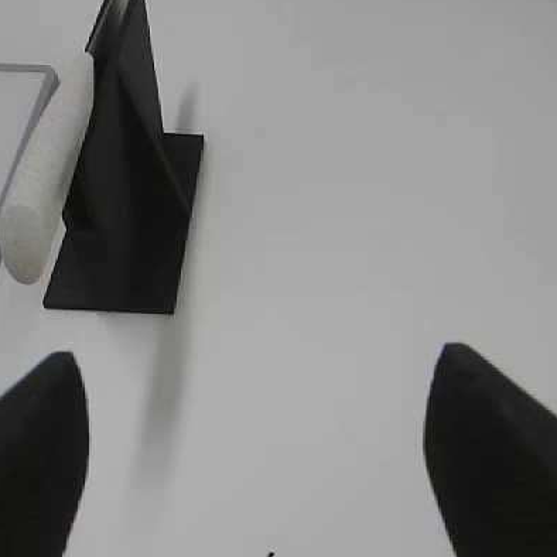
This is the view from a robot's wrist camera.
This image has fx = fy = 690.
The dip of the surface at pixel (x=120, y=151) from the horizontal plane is 89 degrees.
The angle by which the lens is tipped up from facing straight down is 37 degrees.
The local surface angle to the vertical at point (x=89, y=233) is 2 degrees.
